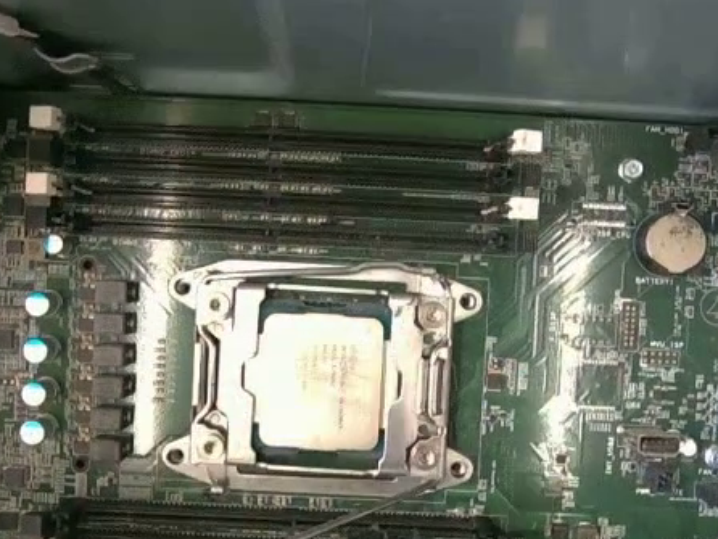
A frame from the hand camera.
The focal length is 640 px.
Measured from the camera, the socket located at (x=203, y=388) is 8.2 inches away.
Pixel (x=425, y=144) and the socket located at (x=203, y=388) sit about 4.3 inches from each other.
The actual distance between pixel (x=214, y=314) and the motherboard located at (x=606, y=388) is close to 5.3 inches.
Seen from the camera, the motherboard located at (x=606, y=388) lies at a depth of 8.5 inches.
A straight line from the cpu located at (x=324, y=385) to the green board located at (x=606, y=353) would be 3.8 inches long.
Depth-wise, of the green board located at (x=606, y=353) and pixel (x=535, y=23), the nearer is pixel (x=535, y=23).
The z-distance from the camera to pixel (x=425, y=144) is 8.5 inches.
